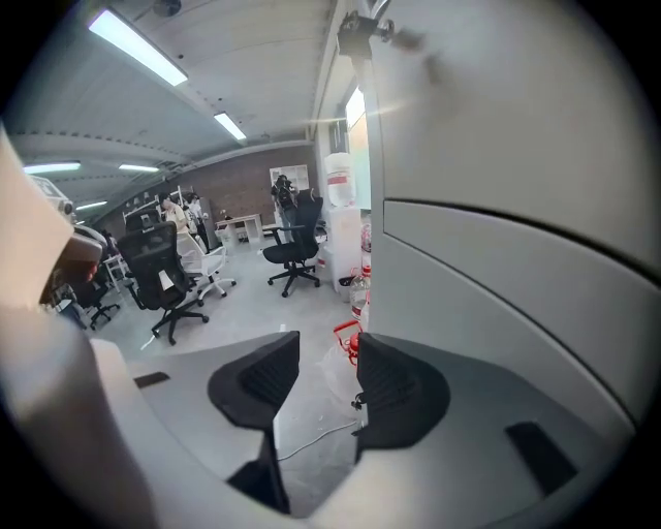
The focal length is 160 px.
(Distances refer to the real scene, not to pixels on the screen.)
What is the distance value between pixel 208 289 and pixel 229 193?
3.107 m

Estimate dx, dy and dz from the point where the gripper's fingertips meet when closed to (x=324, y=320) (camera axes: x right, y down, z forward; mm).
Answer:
(-33, 479, 1175)

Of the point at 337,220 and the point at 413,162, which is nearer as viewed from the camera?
the point at 413,162

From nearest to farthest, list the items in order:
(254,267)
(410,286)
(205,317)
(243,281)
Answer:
(410,286) → (205,317) → (243,281) → (254,267)

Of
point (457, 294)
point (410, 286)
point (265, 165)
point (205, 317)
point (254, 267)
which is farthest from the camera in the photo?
point (265, 165)

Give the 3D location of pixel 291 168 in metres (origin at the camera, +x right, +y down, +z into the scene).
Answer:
(-0.988, -2.360, 3.711)

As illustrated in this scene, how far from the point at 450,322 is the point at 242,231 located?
15.981 ft

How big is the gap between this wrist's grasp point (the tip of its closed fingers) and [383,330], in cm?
10.6

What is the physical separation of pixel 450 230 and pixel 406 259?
50mm

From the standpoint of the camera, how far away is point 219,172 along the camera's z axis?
3.360 metres

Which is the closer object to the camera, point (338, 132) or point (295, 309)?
point (295, 309)

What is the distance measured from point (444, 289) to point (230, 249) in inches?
175.01

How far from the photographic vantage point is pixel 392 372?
63 millimetres

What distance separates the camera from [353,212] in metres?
1.336

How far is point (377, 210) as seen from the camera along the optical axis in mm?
153

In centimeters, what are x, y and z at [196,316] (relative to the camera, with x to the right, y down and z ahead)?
(-136.1, 59.5, 126.2)

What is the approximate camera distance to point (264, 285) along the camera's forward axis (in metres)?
1.911

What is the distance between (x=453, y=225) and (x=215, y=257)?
6.915 feet

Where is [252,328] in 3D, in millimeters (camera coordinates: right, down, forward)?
(-685, 618, 1243)

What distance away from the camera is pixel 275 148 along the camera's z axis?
342.5cm

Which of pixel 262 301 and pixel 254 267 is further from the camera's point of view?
pixel 254 267

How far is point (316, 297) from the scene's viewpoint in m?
1.609

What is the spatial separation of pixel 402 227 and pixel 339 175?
52.44 inches

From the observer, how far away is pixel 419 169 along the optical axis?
0.271ft

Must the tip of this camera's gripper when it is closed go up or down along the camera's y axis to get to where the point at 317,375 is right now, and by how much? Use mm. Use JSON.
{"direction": "down", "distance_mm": 664}

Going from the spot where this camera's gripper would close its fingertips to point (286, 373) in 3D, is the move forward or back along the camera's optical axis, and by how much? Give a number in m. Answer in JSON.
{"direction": "back", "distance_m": 0.029}

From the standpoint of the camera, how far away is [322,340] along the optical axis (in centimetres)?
108.9
